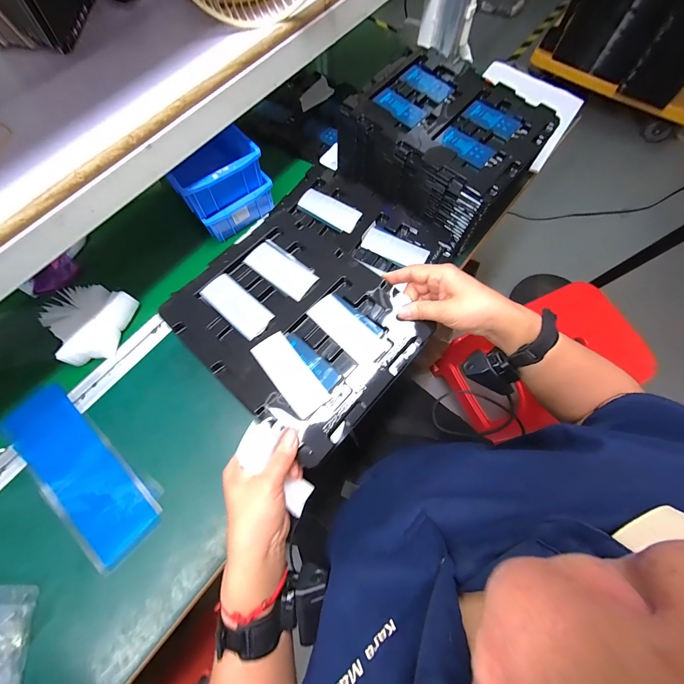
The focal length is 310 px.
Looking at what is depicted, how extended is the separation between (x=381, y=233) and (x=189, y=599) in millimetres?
559

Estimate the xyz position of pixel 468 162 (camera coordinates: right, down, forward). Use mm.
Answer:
(186, -264, 451)

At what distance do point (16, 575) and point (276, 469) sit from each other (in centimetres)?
39.4

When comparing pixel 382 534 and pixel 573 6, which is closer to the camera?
pixel 382 534

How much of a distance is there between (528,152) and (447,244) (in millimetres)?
164

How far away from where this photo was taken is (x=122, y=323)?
0.477 metres

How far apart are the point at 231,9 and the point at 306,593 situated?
0.646 m

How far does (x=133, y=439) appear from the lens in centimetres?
44.5

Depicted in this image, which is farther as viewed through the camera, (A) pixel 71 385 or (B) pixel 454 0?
(B) pixel 454 0

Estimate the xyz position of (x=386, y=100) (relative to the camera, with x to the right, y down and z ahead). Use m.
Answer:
(0.070, -0.379, 0.481)

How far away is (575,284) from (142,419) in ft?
3.413

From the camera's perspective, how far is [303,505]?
12.20 inches

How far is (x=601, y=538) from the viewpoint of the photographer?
0.163 m

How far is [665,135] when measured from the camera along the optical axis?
147.8 cm

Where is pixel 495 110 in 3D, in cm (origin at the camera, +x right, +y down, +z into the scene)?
(24.1, -36.2, 48.1)

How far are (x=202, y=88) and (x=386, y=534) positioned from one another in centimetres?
51.1

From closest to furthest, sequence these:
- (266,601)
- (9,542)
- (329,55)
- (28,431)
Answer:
(266,601)
(9,542)
(28,431)
(329,55)

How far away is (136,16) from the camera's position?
378 mm

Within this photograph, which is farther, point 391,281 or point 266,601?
point 391,281

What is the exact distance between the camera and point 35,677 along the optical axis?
1.172 ft

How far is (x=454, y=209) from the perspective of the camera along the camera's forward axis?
467 mm

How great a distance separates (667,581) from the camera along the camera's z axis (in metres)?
0.067

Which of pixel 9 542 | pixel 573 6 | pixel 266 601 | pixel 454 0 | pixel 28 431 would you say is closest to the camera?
pixel 266 601
